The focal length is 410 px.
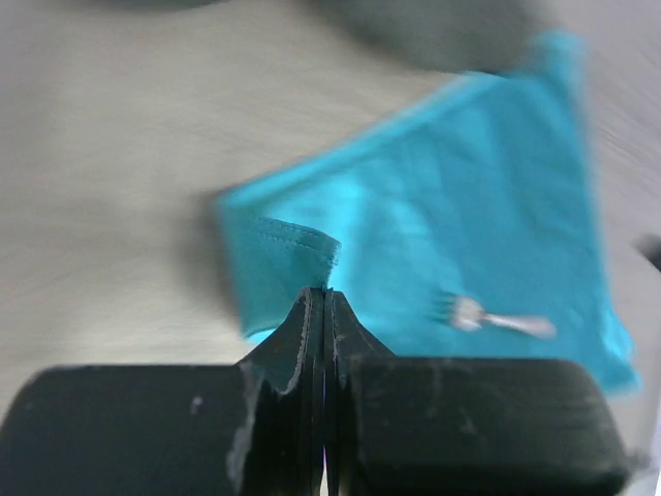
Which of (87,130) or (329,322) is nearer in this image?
(329,322)

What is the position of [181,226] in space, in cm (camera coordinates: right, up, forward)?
(-7.5, 1.2, 20.1)

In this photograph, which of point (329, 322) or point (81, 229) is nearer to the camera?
point (329, 322)

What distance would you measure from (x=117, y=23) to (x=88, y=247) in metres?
0.099

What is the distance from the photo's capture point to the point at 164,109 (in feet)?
0.624

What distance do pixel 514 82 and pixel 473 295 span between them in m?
0.180

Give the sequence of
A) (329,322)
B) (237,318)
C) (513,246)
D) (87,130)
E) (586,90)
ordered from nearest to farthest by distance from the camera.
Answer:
(329,322), (87,130), (237,318), (513,246), (586,90)

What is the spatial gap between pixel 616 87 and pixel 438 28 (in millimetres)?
336

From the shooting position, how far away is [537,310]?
0.394 metres

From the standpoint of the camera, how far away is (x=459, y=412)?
3.2cm

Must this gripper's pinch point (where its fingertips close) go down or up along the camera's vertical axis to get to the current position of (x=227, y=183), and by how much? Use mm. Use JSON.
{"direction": "up", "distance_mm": 53}

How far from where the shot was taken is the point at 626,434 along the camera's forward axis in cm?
56.5

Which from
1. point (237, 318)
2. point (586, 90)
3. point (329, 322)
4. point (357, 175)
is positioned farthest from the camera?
point (586, 90)

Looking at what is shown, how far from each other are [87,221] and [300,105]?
12.5 cm

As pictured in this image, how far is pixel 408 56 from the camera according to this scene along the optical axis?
0.219m

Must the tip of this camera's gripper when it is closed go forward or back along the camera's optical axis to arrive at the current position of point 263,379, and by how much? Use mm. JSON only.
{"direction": "back", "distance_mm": 112}

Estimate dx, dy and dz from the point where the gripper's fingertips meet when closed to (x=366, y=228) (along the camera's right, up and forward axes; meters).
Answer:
(0.026, 0.032, 0.115)

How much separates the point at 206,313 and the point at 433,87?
215mm

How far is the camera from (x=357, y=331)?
0.102 m

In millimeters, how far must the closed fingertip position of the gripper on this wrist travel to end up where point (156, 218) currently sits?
98

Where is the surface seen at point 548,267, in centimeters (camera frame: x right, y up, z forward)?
(21.4, -1.7, 39.6)

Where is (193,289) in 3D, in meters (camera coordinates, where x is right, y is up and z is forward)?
(-0.071, -0.020, 0.208)

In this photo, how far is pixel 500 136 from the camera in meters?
0.330

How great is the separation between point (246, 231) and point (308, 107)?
8.0cm

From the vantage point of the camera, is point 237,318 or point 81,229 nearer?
point 81,229

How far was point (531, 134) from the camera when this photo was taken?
35.5cm

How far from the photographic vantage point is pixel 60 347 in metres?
0.178
